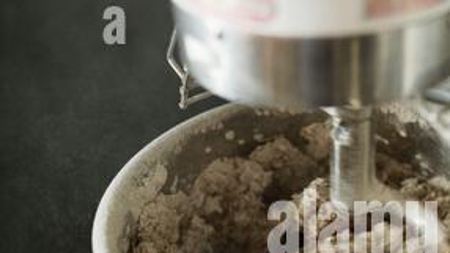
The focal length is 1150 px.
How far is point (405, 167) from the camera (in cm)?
98.9
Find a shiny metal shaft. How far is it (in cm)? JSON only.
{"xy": [351, 154], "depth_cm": 81.4}
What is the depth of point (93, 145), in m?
0.929
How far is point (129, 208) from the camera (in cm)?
85.3
